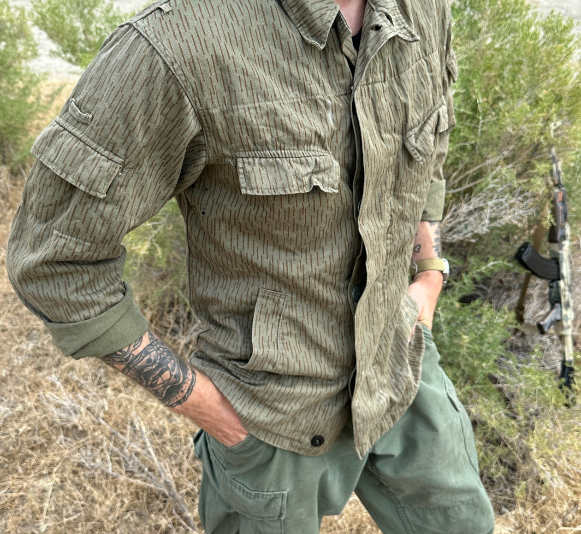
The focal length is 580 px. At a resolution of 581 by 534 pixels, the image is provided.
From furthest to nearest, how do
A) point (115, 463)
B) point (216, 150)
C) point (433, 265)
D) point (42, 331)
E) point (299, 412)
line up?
point (42, 331)
point (115, 463)
point (433, 265)
point (299, 412)
point (216, 150)

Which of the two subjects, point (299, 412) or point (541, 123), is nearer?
point (299, 412)

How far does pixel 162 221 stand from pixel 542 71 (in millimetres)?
1910

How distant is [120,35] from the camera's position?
923mm

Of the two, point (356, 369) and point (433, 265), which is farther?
point (433, 265)

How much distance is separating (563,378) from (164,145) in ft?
7.16

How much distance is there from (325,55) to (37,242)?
1.96ft

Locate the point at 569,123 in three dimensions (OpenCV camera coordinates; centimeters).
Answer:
(130, -67, 270)

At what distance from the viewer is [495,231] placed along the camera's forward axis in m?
2.88

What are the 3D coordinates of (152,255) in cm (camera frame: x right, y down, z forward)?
(-75, -7, 317)

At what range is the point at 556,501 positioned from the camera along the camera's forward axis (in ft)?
7.65

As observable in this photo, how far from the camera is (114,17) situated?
3.72m

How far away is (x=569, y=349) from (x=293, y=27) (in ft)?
6.91

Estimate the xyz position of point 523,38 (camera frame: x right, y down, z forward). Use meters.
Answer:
(1.03, -1.02, 2.59)

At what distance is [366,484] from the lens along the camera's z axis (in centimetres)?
151

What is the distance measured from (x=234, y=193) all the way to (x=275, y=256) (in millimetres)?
142

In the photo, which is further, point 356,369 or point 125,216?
point 356,369

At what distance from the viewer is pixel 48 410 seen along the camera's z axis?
2.75m

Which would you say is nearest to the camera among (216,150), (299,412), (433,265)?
(216,150)

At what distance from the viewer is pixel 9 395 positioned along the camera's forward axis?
113 inches

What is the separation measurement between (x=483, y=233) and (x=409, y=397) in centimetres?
168

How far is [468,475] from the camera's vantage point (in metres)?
1.46

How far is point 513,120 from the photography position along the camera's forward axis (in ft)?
8.35
